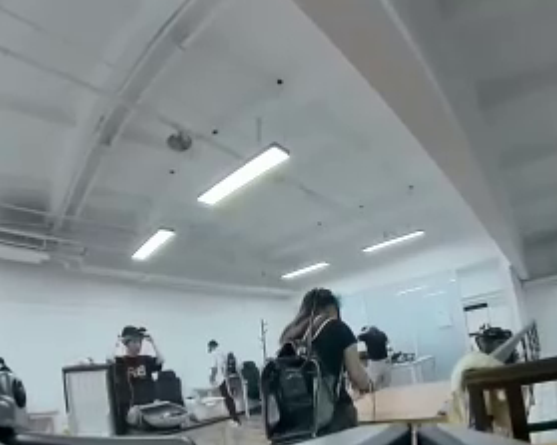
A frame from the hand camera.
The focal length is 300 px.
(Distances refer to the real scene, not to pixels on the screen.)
| the spot at pixel (x=520, y=128) distance from the spot at pixel (x=208, y=278) | 5.74 m |
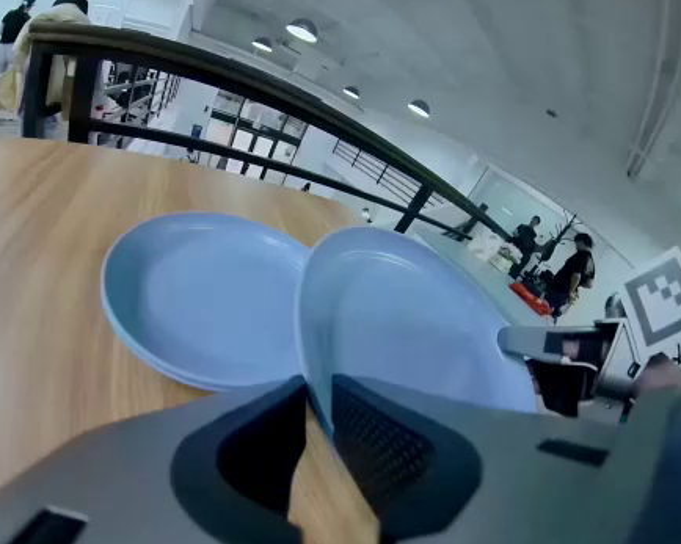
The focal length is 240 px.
| the spot at pixel (x=374, y=242) distance from the spot at pixel (x=358, y=267) | 0.03 m |
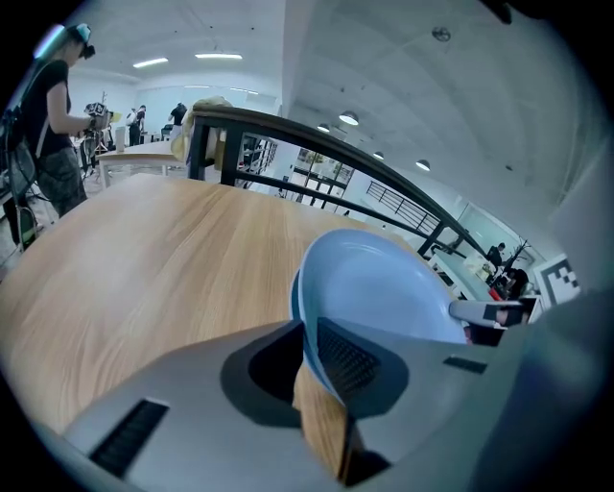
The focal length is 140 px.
| the spot at pixel (x=321, y=343) distance from the spot at pixel (x=228, y=293) | 0.12 m |
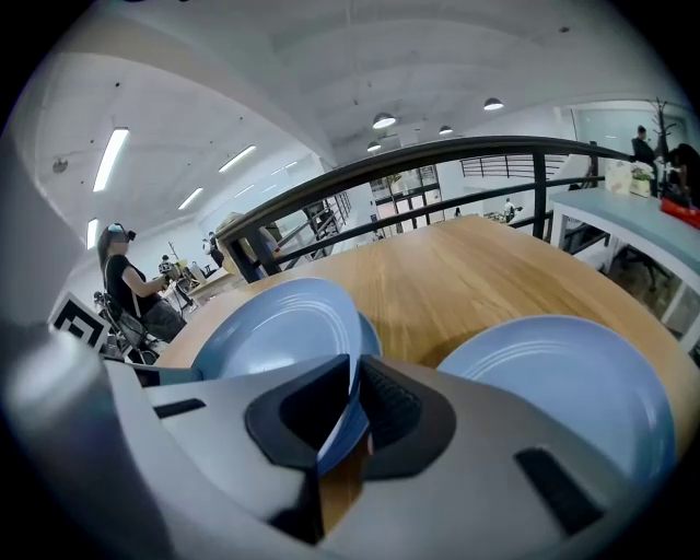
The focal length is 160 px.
| the spot at pixel (x=311, y=135) distance from the spot at pixel (x=307, y=130) | 0.21 m |
